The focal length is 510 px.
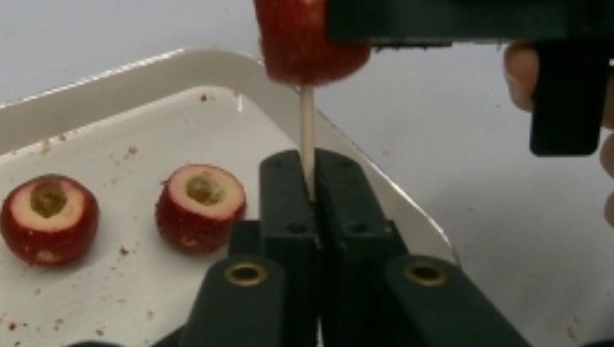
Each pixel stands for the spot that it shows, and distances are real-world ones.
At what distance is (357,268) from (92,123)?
0.16 meters

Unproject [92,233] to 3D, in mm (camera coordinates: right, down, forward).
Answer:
(-68, 19, 155)

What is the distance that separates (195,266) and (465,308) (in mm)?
122

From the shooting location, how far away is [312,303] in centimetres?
7.8

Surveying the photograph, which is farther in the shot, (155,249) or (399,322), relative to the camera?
(155,249)

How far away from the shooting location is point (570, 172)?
10.85 inches

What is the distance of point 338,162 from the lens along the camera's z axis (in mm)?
95

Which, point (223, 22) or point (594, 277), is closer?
point (594, 277)

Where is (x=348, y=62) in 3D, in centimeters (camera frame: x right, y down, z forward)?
(0.7, -2.0, 9.0)

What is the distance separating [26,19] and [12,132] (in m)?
0.08

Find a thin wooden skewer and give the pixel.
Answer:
[308,125]

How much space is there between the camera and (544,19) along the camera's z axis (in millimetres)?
86

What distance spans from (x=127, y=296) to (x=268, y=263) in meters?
0.10

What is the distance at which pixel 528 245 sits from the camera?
23.1 cm

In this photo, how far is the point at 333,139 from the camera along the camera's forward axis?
21.3 cm

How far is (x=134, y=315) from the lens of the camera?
0.15 meters

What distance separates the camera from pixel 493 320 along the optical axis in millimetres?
62

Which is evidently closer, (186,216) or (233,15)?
(186,216)
